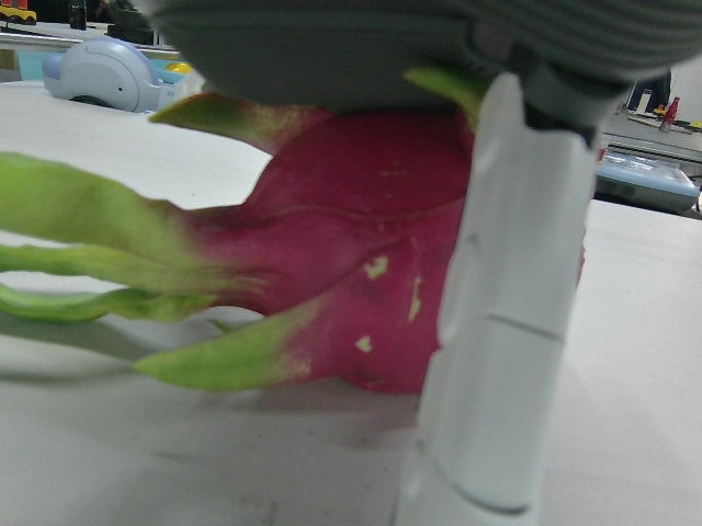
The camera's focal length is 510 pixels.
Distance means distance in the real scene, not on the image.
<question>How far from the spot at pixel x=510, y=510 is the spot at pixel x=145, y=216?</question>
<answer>roughly 10.3 cm</answer>
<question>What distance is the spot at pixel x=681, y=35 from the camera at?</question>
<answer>roughly 6.5 cm</answer>
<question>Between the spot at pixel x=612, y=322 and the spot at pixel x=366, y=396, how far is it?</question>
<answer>roughly 15.5 cm</answer>
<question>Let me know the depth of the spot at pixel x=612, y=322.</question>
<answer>roughly 25.8 cm</answer>
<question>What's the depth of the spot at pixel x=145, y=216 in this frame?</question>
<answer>roughly 12.6 cm</answer>
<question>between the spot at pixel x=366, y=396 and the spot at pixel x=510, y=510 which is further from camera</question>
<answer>the spot at pixel x=366, y=396</answer>
